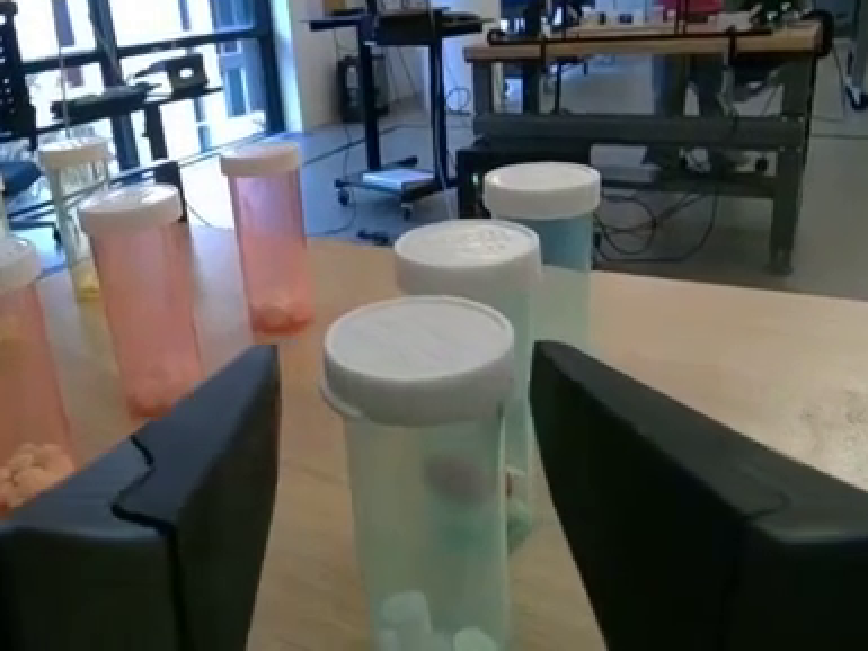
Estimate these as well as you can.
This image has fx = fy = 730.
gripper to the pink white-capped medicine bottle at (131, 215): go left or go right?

left

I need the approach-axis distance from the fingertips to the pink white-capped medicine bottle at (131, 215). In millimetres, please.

78 millimetres

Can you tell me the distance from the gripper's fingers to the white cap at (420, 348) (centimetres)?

0.9 centimetres

